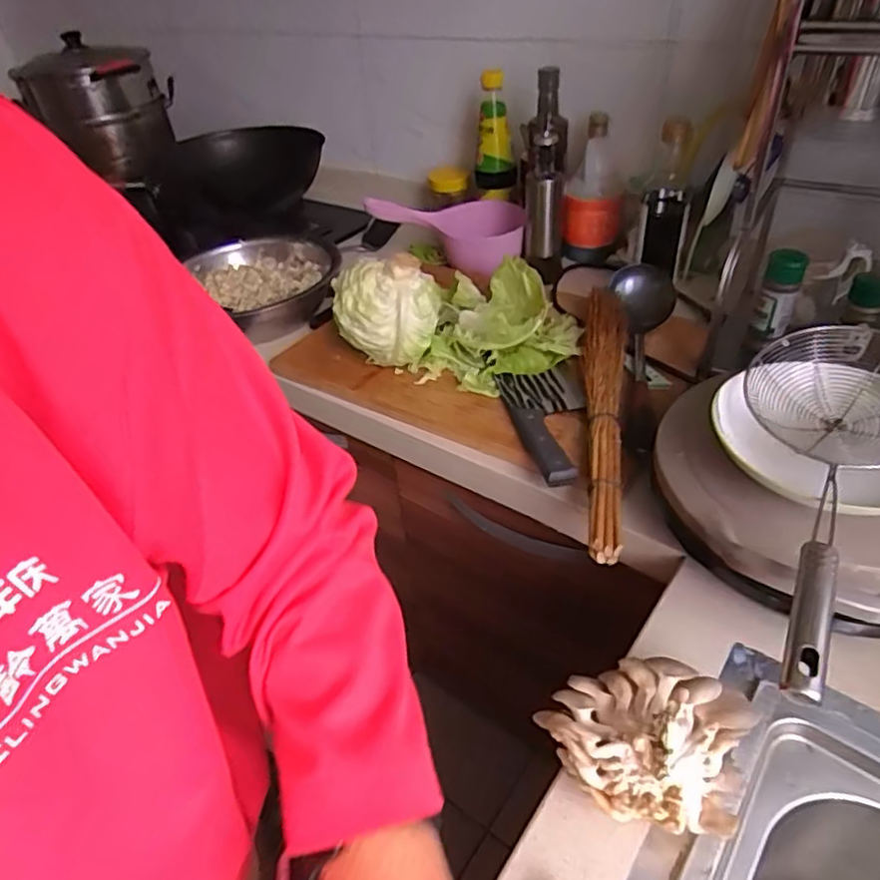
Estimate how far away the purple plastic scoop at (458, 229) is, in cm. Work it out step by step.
Endpoints: (365, 210), (525, 213)
True size: about 26.3 cm
Apparent size = sqrt((525 - 365)^2 + (213 - 210)^2) = 160 px
Focal length: about 620 px
Depth = focal length * true size / apparent size = 620 * 26.3 / 160 = 101.9 cm
